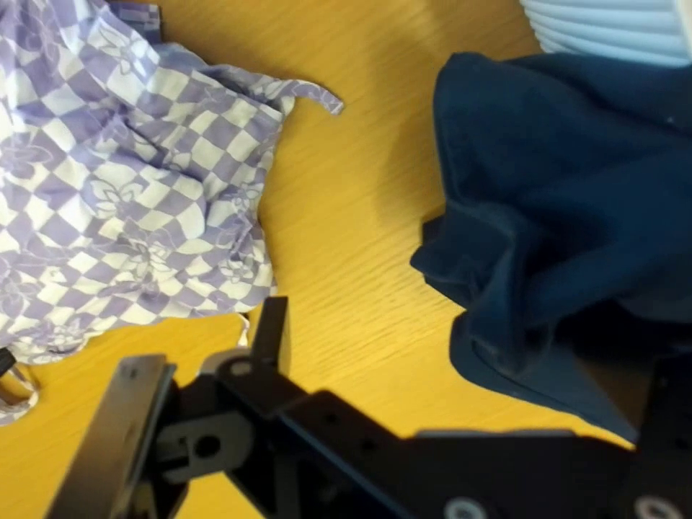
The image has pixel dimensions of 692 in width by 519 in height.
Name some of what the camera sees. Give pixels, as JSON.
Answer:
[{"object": "shirt", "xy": [615, 210]}]

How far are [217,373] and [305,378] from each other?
10.47 inches

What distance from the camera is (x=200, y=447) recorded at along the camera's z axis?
11.3cm

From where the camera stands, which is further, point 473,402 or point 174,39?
point 473,402

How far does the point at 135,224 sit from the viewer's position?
0.860 ft

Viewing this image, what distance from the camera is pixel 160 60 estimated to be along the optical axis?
0.230m

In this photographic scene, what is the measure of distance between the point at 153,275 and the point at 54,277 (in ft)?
0.159

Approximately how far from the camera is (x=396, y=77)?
0.919 ft

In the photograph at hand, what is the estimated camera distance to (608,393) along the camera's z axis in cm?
14.4

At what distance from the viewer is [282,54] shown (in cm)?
27.5

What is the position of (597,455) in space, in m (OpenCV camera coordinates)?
(0.043, 0.034, 0.092)

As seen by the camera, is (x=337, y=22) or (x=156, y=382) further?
(x=337, y=22)

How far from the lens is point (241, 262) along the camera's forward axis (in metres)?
0.297

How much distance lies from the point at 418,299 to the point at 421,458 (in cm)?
26.6

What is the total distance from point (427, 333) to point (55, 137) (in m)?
0.243

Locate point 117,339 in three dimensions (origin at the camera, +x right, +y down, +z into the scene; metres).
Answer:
(-0.155, 0.055, 0.358)

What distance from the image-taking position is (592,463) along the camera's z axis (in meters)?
0.089

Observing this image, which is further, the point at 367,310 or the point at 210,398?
the point at 367,310
